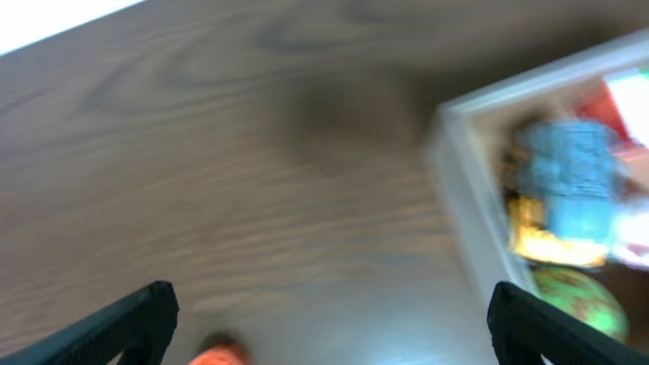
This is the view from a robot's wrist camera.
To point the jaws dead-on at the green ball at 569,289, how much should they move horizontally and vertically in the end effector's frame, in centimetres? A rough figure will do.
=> Right 16 cm / down 8 cm
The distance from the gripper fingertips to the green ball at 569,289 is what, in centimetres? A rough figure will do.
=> About 19 cm
